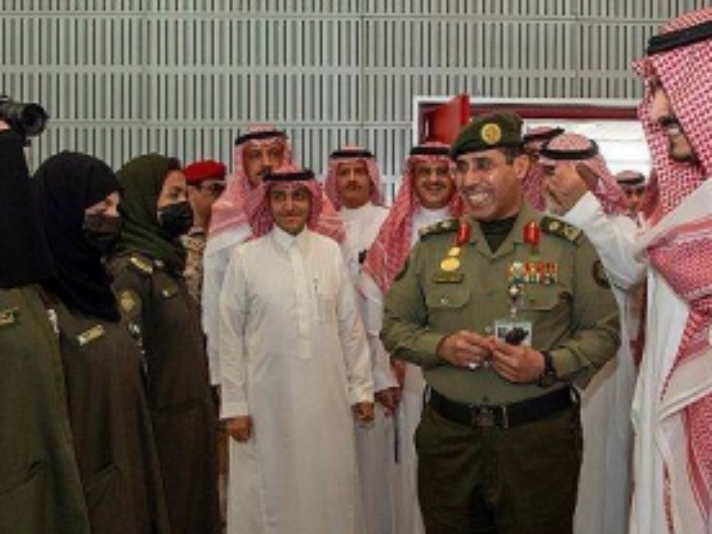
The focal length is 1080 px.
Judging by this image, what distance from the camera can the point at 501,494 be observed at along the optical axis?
3.04m

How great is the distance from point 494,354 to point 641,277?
2.01 feet

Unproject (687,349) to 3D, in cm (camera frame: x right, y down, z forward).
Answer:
(71, 18, 225)

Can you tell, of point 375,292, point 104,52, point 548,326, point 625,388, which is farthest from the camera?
point 104,52

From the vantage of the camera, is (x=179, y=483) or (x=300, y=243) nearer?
(x=179, y=483)

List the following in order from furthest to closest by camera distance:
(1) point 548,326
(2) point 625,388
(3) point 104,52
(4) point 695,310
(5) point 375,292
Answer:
1. (3) point 104,52
2. (5) point 375,292
3. (2) point 625,388
4. (1) point 548,326
5. (4) point 695,310

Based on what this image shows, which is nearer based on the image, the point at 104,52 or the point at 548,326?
the point at 548,326

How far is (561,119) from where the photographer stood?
7204 millimetres

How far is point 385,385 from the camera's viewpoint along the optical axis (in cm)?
504

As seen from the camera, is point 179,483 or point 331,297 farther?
point 331,297

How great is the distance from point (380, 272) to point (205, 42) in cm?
305

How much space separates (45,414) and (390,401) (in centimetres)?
284

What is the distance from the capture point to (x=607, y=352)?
3.11 metres

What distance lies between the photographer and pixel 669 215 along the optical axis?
2294 millimetres

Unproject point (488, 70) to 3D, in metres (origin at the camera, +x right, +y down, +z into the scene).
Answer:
(0.91, -1.34, 7.34)

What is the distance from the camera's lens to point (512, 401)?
10.1 feet

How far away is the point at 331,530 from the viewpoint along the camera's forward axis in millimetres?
4574

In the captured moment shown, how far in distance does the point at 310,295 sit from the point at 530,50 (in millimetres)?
3390

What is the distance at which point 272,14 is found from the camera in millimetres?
7319

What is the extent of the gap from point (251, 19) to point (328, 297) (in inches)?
126

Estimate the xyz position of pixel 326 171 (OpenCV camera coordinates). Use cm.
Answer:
(-19, -64, 730)

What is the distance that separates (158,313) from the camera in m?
3.64

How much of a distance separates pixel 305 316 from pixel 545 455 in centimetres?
179
